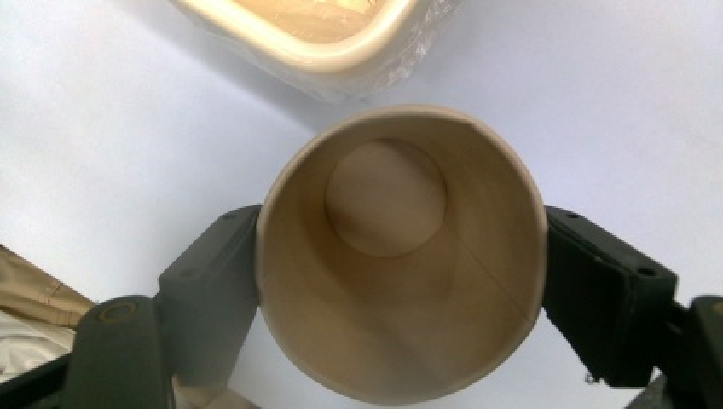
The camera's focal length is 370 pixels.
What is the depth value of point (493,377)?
30 cm
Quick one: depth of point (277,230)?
9 cm
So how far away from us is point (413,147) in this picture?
16 cm
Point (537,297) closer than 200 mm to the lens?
yes
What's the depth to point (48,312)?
39 cm
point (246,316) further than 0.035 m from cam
yes
